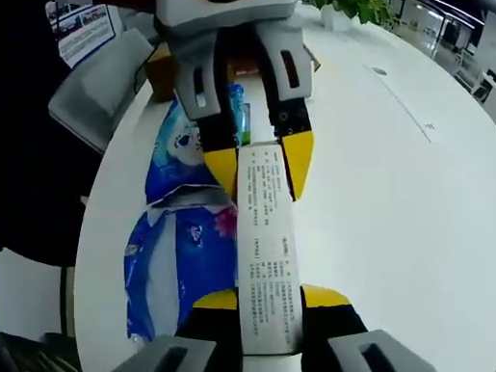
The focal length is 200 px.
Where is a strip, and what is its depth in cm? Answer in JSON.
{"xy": [268, 251], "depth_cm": 9.5}
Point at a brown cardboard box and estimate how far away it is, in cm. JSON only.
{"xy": [164, 67], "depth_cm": 25.6}
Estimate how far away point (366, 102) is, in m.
0.30
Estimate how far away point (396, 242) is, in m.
0.18
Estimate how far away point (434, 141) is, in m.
0.26
